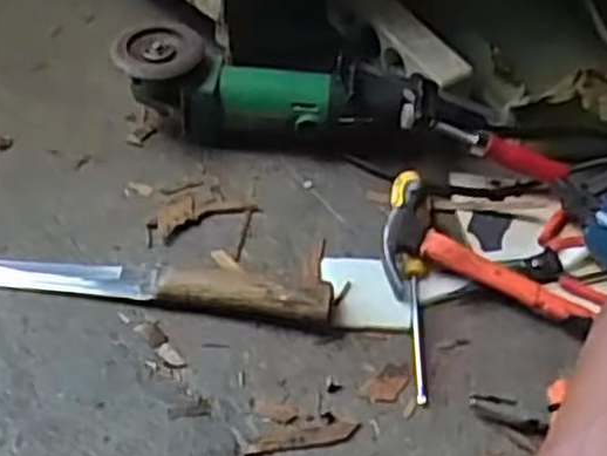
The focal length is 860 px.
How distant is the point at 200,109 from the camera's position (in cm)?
78.8

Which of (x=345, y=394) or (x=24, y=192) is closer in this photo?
(x=345, y=394)

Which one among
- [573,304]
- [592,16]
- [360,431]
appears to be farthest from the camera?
[592,16]

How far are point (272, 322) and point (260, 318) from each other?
0.033 ft

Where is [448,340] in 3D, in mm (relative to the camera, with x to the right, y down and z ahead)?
(115, 90, 703)

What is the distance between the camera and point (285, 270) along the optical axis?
2.410ft

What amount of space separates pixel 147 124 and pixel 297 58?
0.191 metres

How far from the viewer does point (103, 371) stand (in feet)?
2.150

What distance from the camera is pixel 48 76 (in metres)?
0.875

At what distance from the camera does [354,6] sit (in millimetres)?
909

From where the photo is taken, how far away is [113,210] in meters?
0.754

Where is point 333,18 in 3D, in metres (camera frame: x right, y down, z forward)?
(0.030, -0.217, 0.911)

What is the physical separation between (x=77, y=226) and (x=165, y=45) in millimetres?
185

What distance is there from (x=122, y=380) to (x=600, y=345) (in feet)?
1.270

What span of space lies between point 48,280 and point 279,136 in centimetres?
25.1

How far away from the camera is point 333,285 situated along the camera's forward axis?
0.703 metres

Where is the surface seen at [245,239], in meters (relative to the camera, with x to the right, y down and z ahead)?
(-0.051, 0.010, 0.754)

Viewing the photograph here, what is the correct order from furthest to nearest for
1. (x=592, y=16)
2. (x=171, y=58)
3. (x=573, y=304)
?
1. (x=592, y=16)
2. (x=171, y=58)
3. (x=573, y=304)

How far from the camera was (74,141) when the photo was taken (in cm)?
80.6

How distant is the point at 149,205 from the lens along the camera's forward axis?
0.766 meters

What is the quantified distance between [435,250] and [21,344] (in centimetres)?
34.1

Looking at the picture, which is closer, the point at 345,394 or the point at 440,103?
the point at 345,394

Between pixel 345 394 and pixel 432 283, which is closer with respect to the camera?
pixel 345 394
